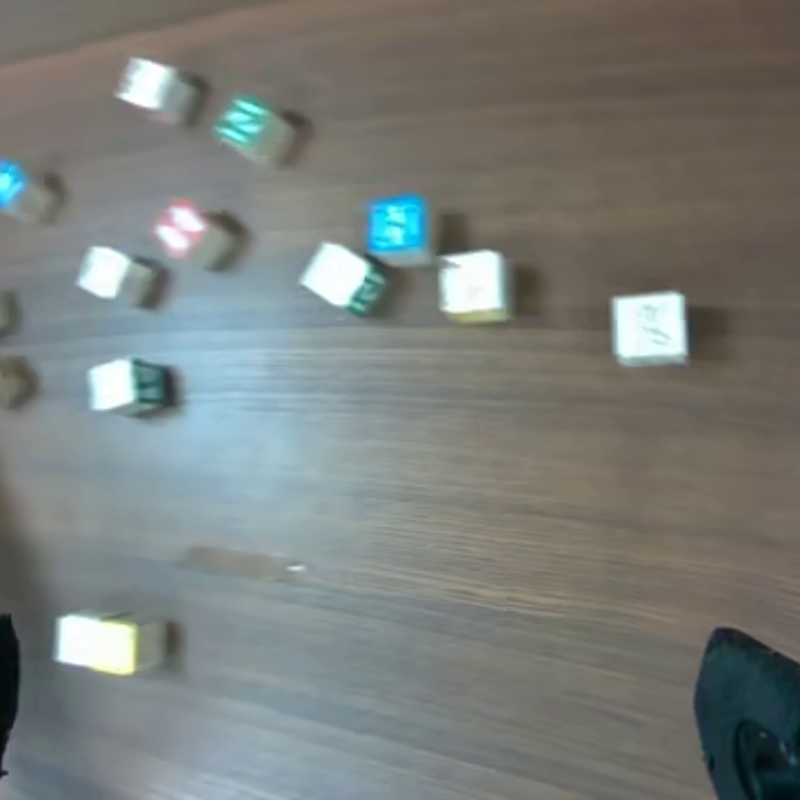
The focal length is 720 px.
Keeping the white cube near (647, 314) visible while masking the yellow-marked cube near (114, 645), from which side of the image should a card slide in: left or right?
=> Left.
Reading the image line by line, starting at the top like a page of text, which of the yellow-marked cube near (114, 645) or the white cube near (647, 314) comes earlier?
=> The white cube.
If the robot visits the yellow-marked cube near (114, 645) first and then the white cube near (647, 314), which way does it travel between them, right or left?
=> Right.
